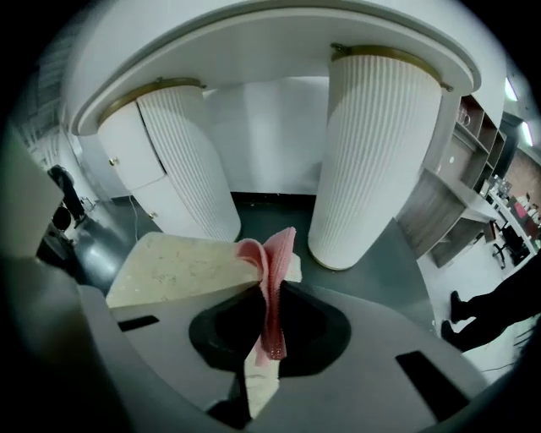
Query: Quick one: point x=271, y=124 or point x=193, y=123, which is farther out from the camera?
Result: point x=271, y=124
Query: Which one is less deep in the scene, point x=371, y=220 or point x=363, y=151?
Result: point x=363, y=151
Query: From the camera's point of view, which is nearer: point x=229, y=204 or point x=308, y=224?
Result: point x=229, y=204
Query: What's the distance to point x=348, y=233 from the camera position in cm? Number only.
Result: 37.6
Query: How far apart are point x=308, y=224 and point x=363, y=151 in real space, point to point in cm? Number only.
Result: 55.6
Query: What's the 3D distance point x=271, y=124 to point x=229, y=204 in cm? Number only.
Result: 44.9
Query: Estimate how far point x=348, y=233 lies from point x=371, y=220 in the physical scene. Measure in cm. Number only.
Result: 8.7
